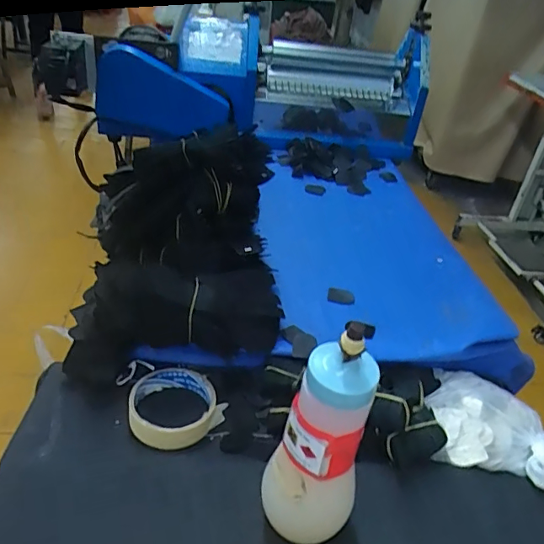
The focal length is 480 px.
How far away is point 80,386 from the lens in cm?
49.6

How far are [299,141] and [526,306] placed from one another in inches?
53.06

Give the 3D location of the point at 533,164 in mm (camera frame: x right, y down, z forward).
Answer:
(1176, -483, 2169)

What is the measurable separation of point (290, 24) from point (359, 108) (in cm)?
86.7

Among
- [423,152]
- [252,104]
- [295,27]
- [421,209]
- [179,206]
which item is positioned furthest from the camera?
[423,152]

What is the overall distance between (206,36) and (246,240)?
564mm

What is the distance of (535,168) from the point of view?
217.4cm

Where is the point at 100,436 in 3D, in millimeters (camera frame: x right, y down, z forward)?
(-160, 154, 450)

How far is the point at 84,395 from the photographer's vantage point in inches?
19.24

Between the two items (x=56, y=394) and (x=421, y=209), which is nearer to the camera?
(x=56, y=394)

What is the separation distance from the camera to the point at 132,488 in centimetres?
39.5

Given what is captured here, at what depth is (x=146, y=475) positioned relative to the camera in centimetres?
41.0

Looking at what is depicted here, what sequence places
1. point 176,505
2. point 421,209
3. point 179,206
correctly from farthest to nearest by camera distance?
point 421,209 → point 179,206 → point 176,505

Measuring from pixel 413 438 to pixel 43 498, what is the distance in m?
0.32

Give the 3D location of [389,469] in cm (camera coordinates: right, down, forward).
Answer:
(11.0, 18.5, 45.3)

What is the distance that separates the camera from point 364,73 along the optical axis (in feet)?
3.38

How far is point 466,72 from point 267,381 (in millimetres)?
2321

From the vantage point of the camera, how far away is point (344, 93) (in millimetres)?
1018

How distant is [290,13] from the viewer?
166.2 centimetres

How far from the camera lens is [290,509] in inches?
13.90

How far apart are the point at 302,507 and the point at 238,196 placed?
0.35 m

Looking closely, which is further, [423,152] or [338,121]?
[423,152]

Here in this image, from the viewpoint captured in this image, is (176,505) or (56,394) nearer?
(176,505)
